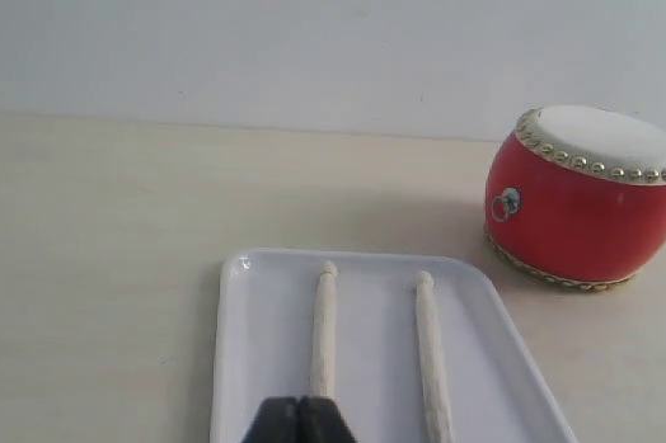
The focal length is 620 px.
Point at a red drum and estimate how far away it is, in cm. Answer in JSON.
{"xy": [586, 193], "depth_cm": 42.7}
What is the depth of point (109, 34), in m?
0.59
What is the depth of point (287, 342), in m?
0.40
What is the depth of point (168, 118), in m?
0.65
